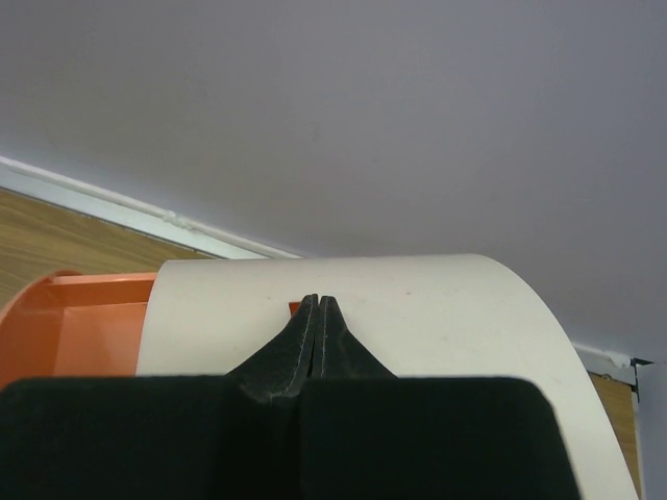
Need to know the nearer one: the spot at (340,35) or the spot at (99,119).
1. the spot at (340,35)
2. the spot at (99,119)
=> 1
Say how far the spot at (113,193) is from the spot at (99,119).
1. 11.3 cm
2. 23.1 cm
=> 1
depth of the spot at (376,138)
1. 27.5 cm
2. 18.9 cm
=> 1
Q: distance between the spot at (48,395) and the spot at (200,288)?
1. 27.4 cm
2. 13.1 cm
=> 2
